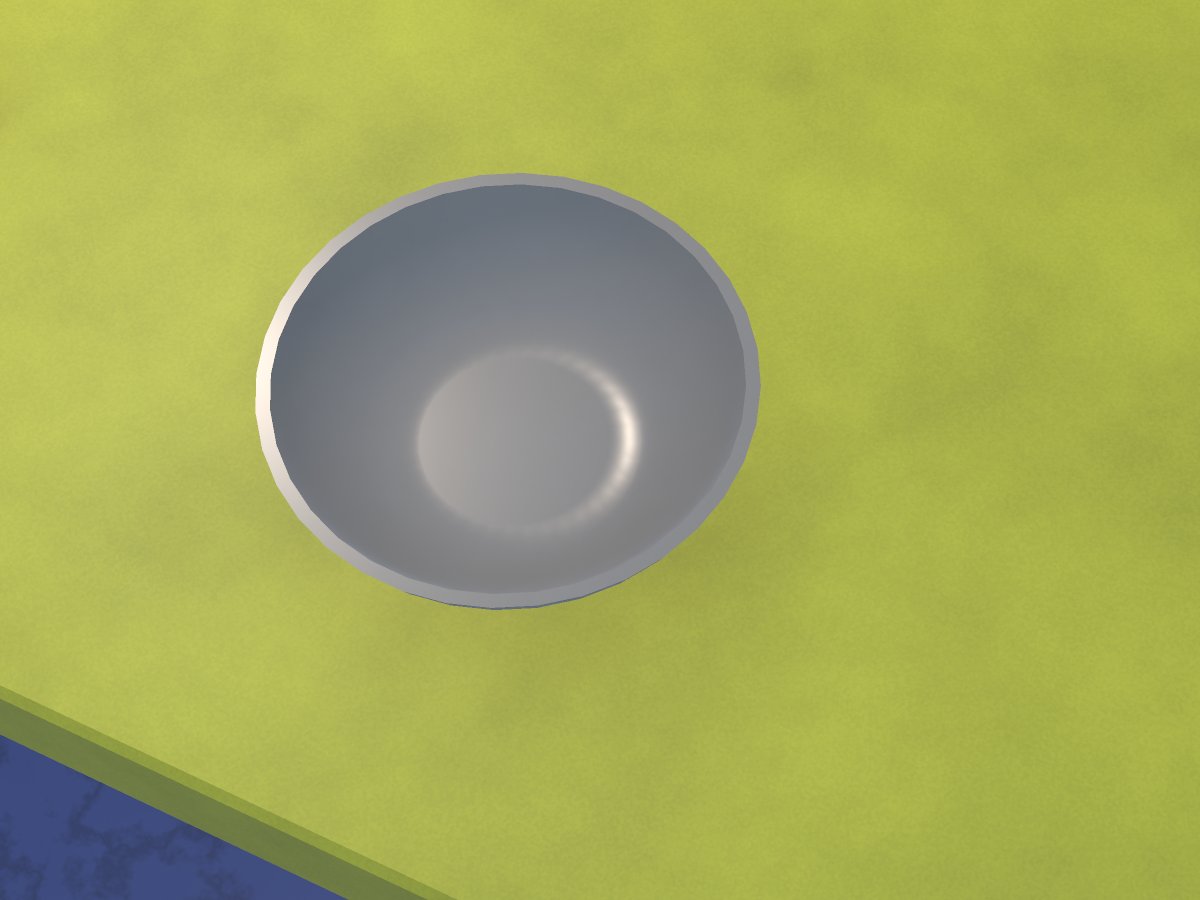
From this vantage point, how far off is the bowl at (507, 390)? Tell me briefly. Around 548 mm.
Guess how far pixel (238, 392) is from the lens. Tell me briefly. It's roughly 554 mm from the lens.
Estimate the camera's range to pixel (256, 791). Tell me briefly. 509 mm or so.
